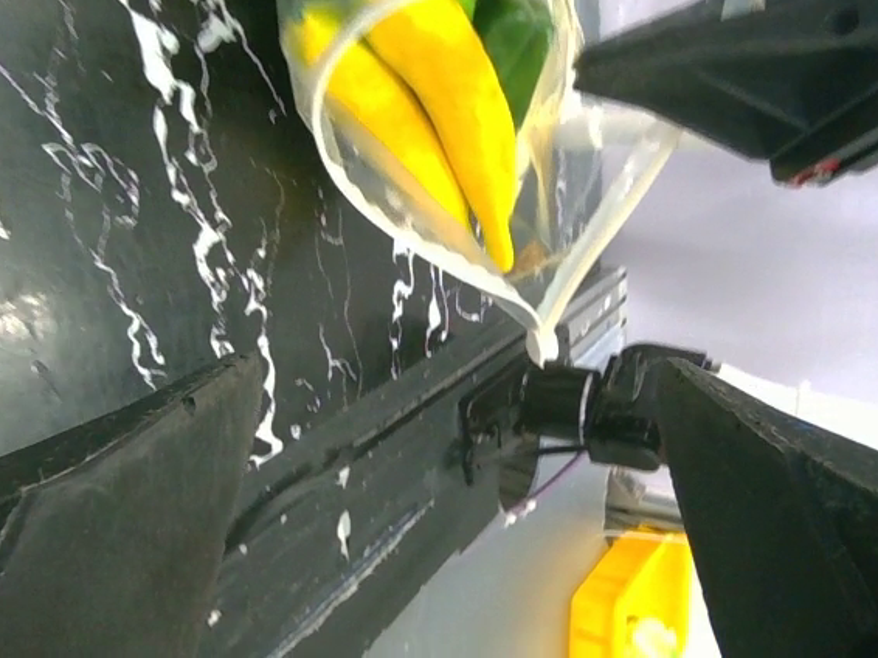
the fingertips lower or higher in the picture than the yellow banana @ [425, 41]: Lower.
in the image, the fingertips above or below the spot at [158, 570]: Above.
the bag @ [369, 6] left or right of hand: Left.
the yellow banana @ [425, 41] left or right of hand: Left.
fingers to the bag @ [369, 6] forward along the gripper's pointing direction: 10 centimetres.
